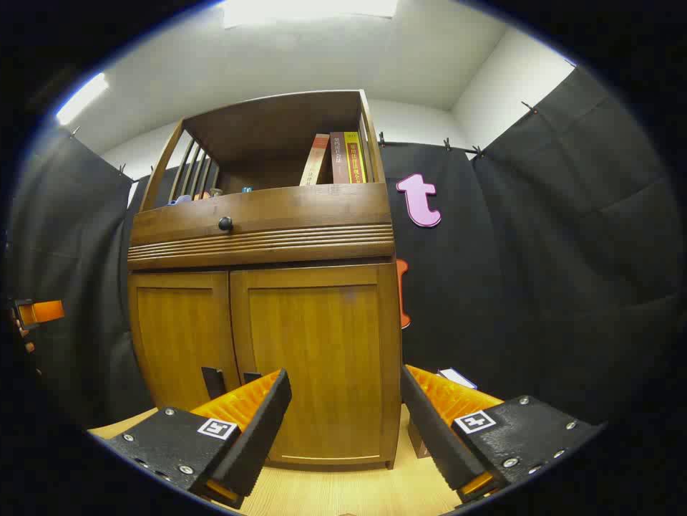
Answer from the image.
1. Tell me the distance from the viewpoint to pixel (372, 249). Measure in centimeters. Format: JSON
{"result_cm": 37.4}
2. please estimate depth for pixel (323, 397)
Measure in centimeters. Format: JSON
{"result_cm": 33.0}
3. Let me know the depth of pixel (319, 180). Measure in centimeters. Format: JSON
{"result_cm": 61.4}
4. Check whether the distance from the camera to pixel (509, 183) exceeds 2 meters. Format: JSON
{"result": false}
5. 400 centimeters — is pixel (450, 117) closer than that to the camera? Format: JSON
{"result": true}
